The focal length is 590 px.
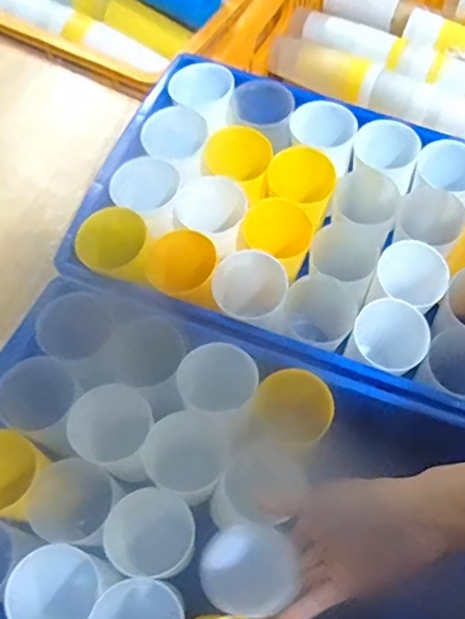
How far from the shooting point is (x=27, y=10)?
2.864ft

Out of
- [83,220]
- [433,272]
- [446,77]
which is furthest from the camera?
[446,77]

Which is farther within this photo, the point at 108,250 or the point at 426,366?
the point at 108,250

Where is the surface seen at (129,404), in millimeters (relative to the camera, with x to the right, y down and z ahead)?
(-85, 81, 503)

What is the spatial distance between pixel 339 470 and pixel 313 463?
0.071 feet

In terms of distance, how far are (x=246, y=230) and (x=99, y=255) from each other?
0.13m

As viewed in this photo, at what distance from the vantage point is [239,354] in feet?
1.61

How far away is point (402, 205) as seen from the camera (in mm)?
568

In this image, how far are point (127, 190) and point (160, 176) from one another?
0.109 ft

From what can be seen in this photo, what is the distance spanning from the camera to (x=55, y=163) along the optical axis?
75.5 centimetres

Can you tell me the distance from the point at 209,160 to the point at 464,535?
1.330ft

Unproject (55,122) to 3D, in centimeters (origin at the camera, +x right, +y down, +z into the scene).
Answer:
(-20.9, -22.1, 78.1)

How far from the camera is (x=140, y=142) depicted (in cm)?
60.5

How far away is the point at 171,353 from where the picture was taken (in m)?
0.50

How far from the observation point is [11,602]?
420 mm

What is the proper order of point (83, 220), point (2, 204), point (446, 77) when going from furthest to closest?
point (446, 77)
point (2, 204)
point (83, 220)

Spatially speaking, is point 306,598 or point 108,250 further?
point 108,250

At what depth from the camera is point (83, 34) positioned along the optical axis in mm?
843

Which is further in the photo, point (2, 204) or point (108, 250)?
point (2, 204)

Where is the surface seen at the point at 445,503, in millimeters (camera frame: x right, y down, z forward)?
(133, 121, 347)

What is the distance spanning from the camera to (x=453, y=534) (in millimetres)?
339

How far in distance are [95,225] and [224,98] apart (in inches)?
7.60

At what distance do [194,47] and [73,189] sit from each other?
0.842 ft
